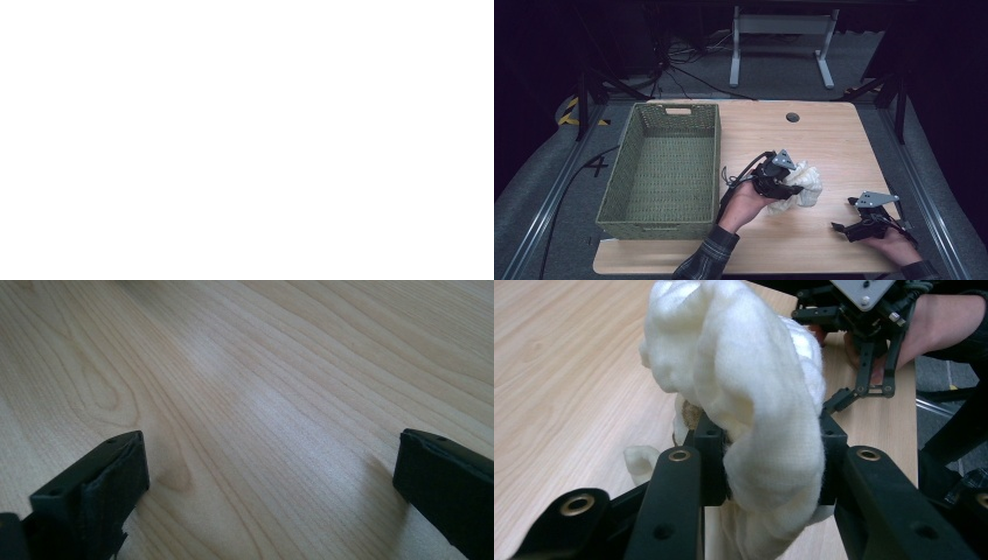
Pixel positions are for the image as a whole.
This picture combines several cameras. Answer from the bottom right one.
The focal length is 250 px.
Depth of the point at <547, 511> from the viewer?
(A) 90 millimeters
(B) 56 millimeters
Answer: B
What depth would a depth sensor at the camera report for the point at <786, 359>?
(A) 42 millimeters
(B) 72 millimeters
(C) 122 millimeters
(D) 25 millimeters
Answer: B
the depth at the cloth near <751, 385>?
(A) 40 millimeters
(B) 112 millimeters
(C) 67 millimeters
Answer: C
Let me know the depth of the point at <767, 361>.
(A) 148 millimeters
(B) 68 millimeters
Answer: B
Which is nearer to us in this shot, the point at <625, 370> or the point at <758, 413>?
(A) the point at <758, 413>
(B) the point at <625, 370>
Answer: A
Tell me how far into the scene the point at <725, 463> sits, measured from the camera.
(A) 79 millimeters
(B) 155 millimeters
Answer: A
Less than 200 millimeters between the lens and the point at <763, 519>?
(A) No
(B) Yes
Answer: B
